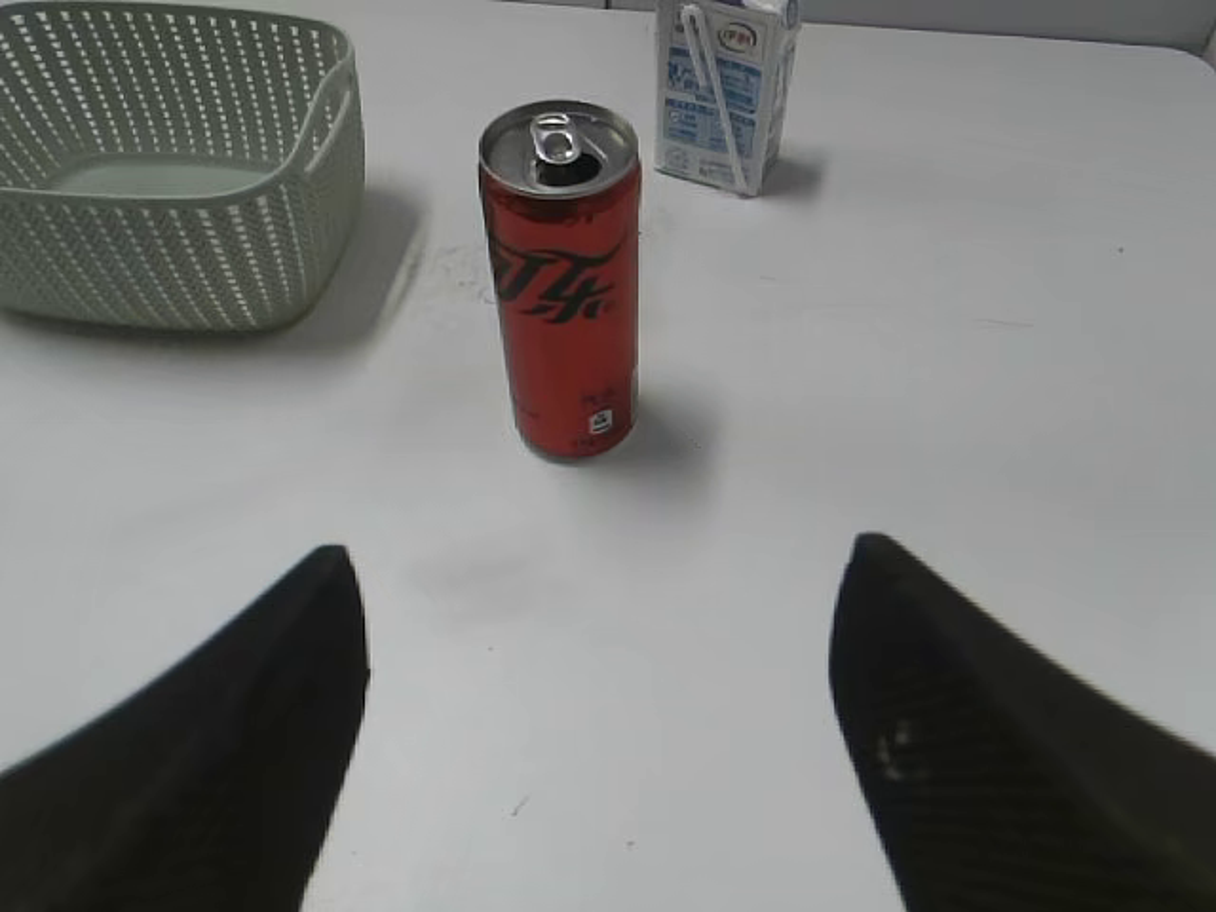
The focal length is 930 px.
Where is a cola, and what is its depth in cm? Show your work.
Location: (561, 280)
Endpoints: (493, 281), (637, 281)
Apparent size = 637 - 493 = 144 px
True size: about 5.7 cm
Distance from the camera = focal length * true size / apparent size = 930 * 5.7 / 144 = 36.8 cm
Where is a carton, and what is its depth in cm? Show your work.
Location: (724, 92)
Endpoints: (657, 97), (786, 99)
Apparent size = sqrt((786 - 657)^2 + (99 - 97)^2) = 129 px
True size: about 7.1 cm
Distance from the camera = focal length * true size / apparent size = 930 * 7.1 / 129 = 51.2 cm
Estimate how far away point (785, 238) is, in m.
0.516
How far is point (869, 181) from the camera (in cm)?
54.6
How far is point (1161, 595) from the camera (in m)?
0.366
